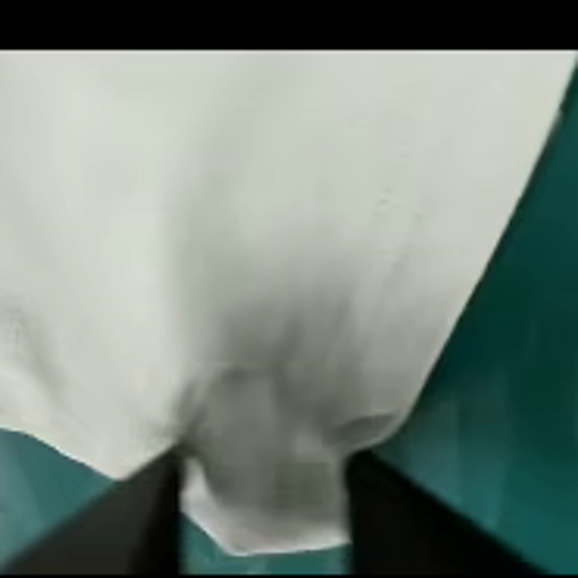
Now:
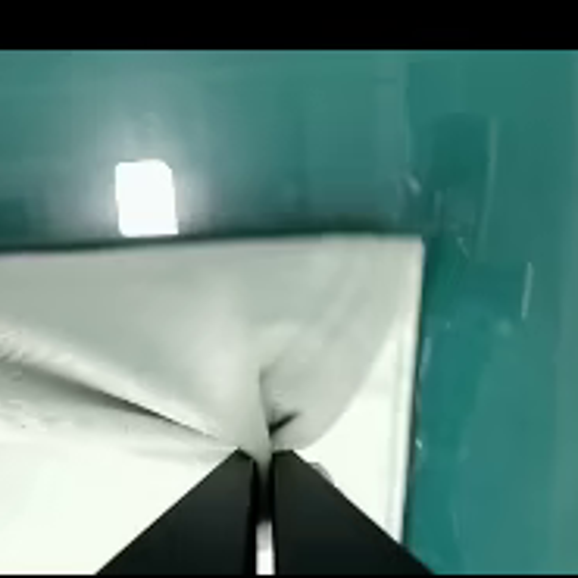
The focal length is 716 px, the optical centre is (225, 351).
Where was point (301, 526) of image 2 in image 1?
on the gripper
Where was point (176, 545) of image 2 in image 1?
on the gripper
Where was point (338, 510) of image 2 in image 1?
on the gripper
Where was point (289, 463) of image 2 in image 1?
on the gripper
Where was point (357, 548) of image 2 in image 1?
on the gripper
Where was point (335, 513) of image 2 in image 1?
on the gripper
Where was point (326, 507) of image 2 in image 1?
on the gripper
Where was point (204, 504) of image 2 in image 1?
on the gripper
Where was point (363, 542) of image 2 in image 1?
on the gripper
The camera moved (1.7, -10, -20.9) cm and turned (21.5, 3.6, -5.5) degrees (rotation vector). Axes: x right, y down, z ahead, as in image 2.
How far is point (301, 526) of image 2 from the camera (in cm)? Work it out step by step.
Same point in image 1: it moves with the camera, so can't triangulate
Depth ≈ 12.2 cm
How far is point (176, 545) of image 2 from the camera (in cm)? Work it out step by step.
Same point in image 1: it moves with the camera, so can't triangulate
Depth ≈ 11.4 cm
